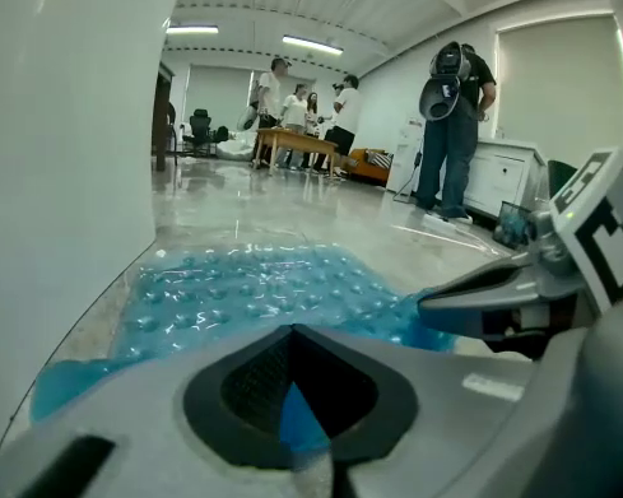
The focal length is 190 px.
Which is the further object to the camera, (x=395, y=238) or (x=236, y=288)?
(x=395, y=238)

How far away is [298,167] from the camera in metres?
3.60

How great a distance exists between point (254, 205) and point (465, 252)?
81.4cm

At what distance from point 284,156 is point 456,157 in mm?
2978

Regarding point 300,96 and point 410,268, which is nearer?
point 410,268

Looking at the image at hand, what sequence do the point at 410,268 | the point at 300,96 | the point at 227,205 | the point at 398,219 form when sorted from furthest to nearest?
the point at 300,96 > the point at 398,219 > the point at 227,205 > the point at 410,268

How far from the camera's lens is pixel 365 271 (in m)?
0.37

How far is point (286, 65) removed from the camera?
80.05 inches

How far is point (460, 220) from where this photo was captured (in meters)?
1.45

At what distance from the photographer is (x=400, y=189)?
2.73 m

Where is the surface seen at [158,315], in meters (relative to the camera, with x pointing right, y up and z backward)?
(-0.169, -0.079, -0.173)

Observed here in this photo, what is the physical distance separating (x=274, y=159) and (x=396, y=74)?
3.50 metres

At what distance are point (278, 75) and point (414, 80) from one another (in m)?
2.39

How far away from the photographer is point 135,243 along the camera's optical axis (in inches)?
9.51

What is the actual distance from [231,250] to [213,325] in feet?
0.60

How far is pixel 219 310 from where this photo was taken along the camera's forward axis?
0.21 metres

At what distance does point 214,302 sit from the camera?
21.7cm

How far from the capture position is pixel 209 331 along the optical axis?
0.584ft

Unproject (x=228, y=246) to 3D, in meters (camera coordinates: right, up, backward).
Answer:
(-0.163, 0.004, -0.357)

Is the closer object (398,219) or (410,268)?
(410,268)

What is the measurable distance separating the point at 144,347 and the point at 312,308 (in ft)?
0.65

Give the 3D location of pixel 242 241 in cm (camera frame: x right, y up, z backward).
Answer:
(-14.5, 1.5, -39.0)

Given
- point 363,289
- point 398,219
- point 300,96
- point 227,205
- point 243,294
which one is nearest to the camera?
point 243,294
